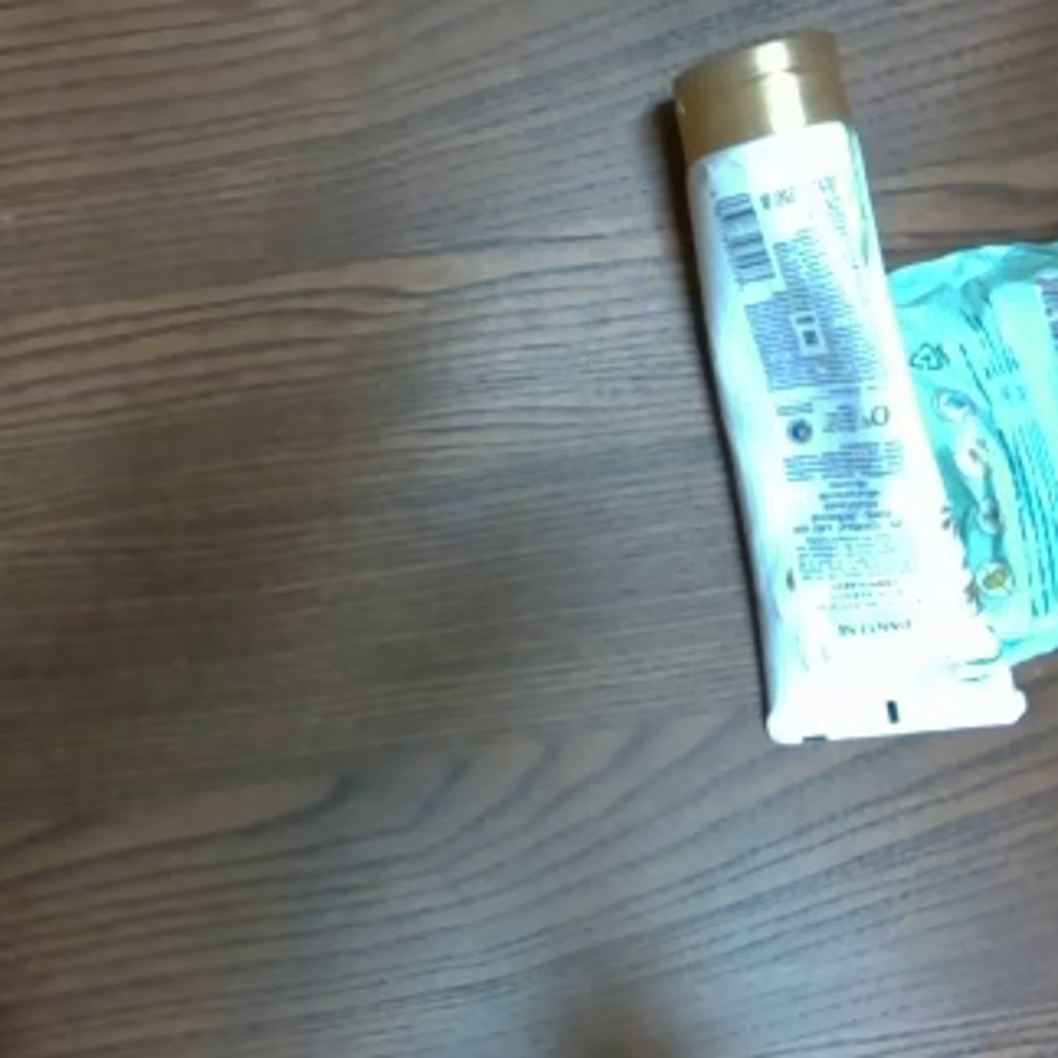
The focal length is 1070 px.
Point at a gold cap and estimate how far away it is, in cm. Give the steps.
Location: (758, 90)
Endpoints: (680, 117), (840, 69)
Size in pixels = sqrt((840 - 680)^2 + (117 - 69)^2) = 167 px
Actual size: about 4.6 cm
Depth = focal length * actual size / size in pixels = 1070 * 4.6 / 167 = 29.5 cm
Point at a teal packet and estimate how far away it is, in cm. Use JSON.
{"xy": [1056, 515], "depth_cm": 31.8}
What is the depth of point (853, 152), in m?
0.296
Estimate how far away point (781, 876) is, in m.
0.357
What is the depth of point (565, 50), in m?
0.333
